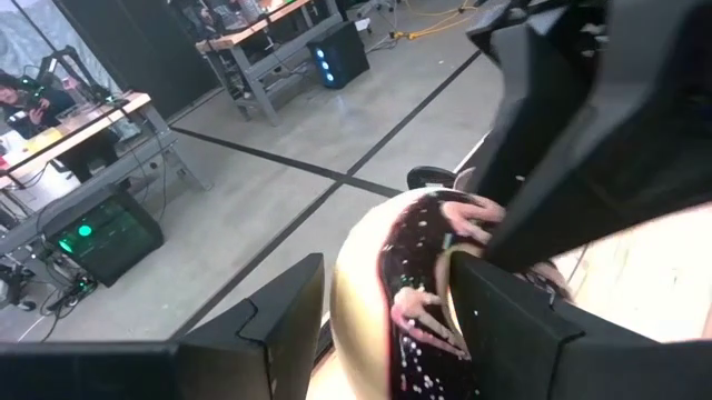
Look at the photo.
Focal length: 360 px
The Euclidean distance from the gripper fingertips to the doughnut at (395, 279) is 1.9 centimetres.
